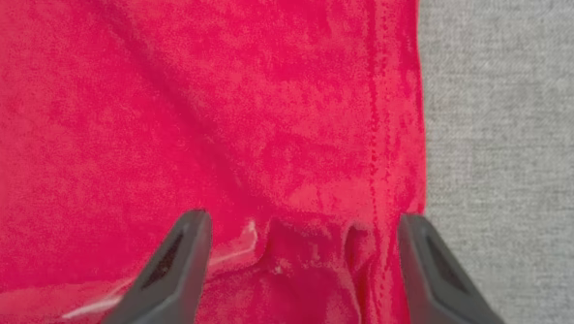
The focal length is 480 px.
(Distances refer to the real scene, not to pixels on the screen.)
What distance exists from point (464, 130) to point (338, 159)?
41 mm

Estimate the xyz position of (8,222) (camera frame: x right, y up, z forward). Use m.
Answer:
(-0.092, -0.020, 0.154)

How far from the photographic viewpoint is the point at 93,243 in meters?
0.152

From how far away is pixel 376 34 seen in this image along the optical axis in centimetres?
15.2

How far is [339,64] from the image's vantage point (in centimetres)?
15.3

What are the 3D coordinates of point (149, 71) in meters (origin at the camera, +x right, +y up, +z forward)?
(-0.045, 0.030, 0.157)

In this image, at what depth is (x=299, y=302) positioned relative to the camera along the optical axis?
140 millimetres

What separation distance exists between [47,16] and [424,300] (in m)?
0.155

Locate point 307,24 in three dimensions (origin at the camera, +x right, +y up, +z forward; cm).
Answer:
(0.6, 4.4, 15.5)

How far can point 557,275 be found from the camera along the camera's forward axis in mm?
140

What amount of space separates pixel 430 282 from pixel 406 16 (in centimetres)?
9.8

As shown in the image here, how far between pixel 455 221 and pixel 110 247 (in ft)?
0.356

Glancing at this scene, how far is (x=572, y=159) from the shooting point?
0.146 meters

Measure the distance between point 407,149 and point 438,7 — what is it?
1.97 inches

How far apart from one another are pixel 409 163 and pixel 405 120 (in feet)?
0.044

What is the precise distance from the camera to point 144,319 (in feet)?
0.243

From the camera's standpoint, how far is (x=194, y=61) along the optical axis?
154 mm

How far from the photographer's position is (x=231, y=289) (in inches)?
5.73
